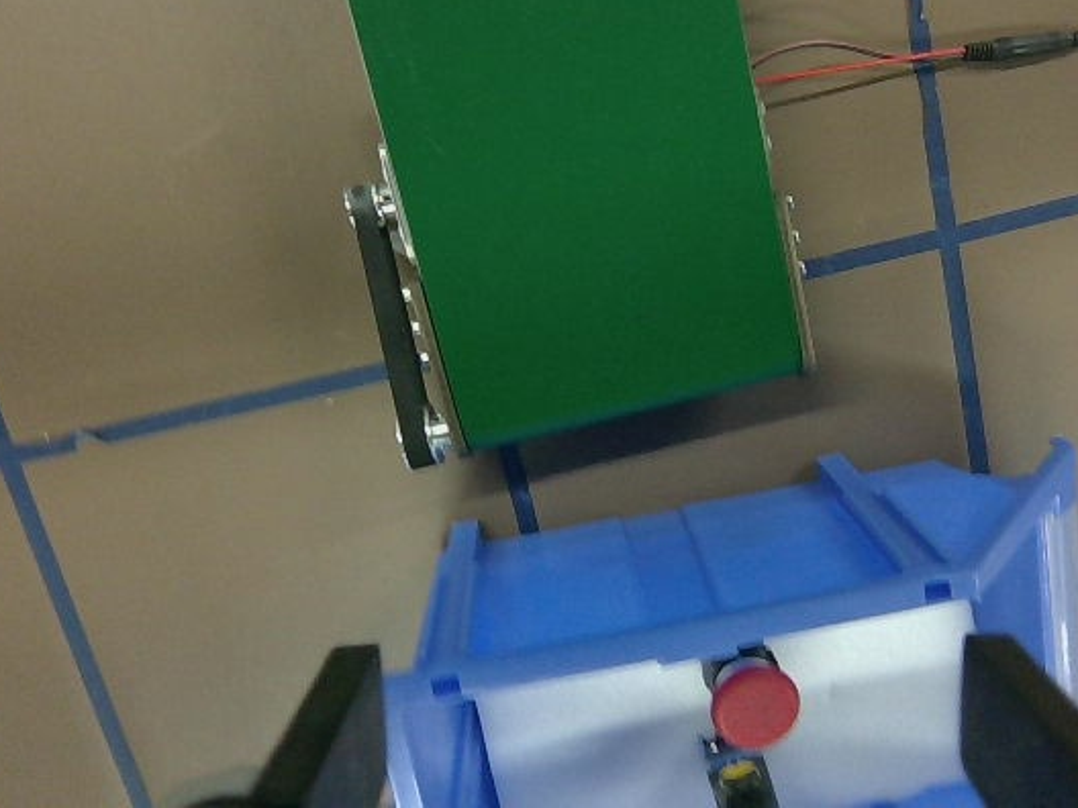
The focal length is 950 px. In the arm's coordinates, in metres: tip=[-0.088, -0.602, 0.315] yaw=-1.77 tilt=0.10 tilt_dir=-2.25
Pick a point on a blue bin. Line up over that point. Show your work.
Blue bin: at (666, 592)
Going straight down, the gripper lands at: (574, 365)
Error right in the image ≈ 0.035 m
Error up in the image ≈ -0.095 m
Image right, in the arm's axes = (cos(yaw), sin(yaw)) = (cos(-1.77), sin(-1.77)) = (-0.198, -0.980)
Image up, in the arm's axes = (-sin(yaw), cos(yaw)) = (0.980, -0.198)
Move = error right × image right + error up × image up = 0.035 × (-0.198, -0.980) + (-0.095) × (0.980, -0.198) = (-0.100, -0.015) m
Target = tip + move = (-0.088, -0.602) + (-0.100, -0.015) = (-0.188, -0.617) m
Distance to move = √((-0.100)² + (-0.015)²) = 0.101 m
Lined up before moving (within 0.02 m)? 0.101 ≥ 0.02, so no
